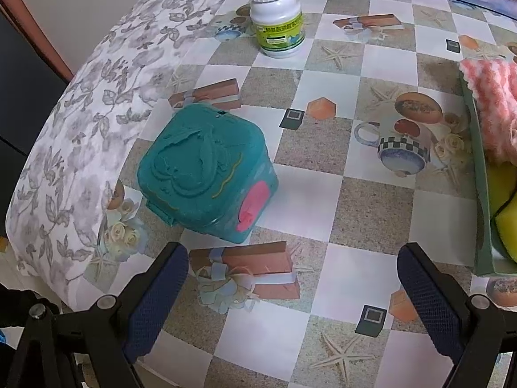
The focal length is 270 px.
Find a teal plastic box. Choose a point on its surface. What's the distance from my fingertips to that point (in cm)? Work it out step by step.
Where the fingertips would meet: pixel (290, 241), depth ≈ 13.1 cm
Teal plastic box: pixel (206, 176), depth ≈ 16.2 cm
Forward = object depth − fingertip depth = 16.2 − 13.1 = 3.1 cm
Right of the fingertips ≈ -5.1 cm
Down from the fingertips ≈ -3.1 cm
Total distance = √(forward² + right² + down²) = √(3.1² + (-5.1)² + (-3.1)²) = 6.7 cm
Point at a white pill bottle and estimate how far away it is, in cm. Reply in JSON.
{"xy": [275, 9], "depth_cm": 25.4}
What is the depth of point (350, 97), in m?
0.28
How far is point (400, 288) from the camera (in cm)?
19.4
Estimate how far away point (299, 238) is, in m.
0.23
